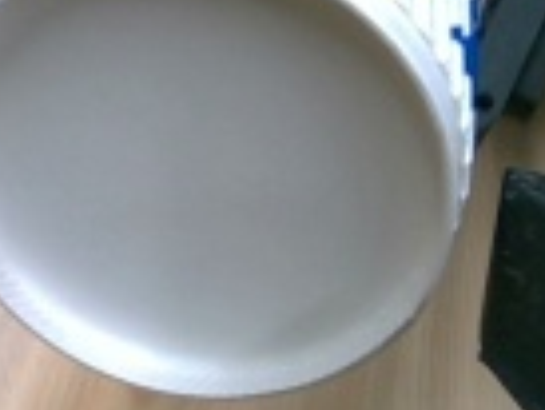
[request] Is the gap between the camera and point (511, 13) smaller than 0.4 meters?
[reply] yes
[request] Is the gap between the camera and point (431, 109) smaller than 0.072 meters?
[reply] no
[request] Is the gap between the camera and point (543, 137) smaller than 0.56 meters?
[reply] yes
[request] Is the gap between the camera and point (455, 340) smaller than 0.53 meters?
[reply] yes
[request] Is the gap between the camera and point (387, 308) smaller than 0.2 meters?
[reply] yes
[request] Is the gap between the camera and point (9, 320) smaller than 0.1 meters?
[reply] no
